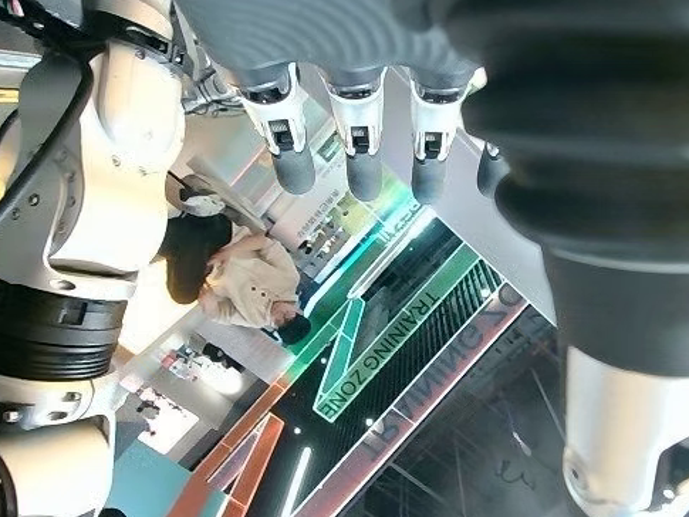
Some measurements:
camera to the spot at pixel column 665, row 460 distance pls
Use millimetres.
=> Approximately 119 millimetres
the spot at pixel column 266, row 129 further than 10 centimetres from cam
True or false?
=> True
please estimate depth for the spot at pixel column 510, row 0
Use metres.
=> Approximately 0.068 metres
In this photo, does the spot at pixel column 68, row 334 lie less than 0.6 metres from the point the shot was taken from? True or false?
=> True
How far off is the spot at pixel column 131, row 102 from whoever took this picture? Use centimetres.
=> Approximately 28.0 centimetres
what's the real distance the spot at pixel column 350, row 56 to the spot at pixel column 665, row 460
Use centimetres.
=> Approximately 14.4 centimetres
